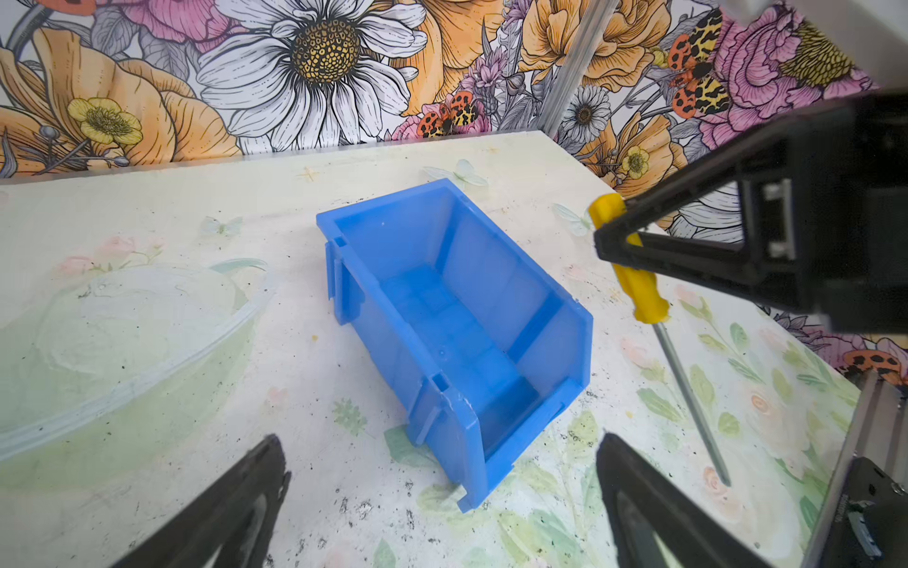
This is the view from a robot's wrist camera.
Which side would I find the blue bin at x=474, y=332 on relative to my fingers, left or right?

Looks like right.

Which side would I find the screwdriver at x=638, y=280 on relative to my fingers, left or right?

Looks like right.

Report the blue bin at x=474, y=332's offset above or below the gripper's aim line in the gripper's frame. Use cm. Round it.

It's 14 centimetres down in the gripper's frame.

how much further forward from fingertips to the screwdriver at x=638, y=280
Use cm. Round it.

I'd say 9 centimetres.

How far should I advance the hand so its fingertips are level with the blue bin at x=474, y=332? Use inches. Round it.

About 10 inches, forward only.

